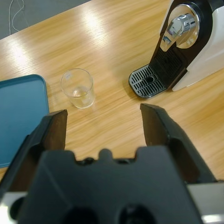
The range from the camera to pixel (135, 59) is 42.2 cm.
Between pixel (194, 211) and pixel (83, 140), the one that comes first in depth is pixel (194, 211).
Measured from the camera, pixel (62, 18) is 47.0 cm away.
Between pixel (174, 40) and pixel (43, 35), the one lying at greater depth is pixel (43, 35).
A string stretched from pixel (62, 18) to pixel (174, 40) would measure 40.5 cm.
Relative to the camera, pixel (14, 11) sits at a depth of 152.9 cm.
